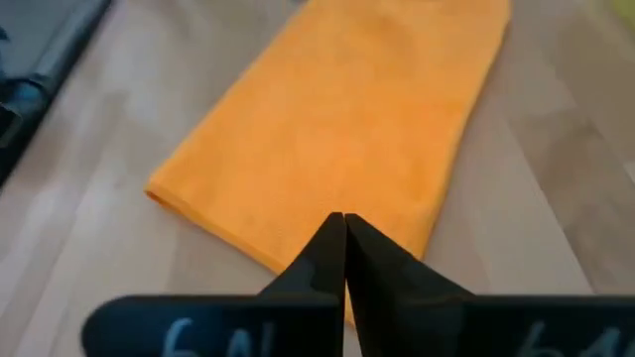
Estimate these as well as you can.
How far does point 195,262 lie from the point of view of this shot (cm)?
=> 20.7 cm
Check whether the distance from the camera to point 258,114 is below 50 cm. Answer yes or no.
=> Yes
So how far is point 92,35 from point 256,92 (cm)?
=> 31.4 cm
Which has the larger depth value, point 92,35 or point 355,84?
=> Point 92,35
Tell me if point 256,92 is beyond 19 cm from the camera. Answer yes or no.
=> Yes
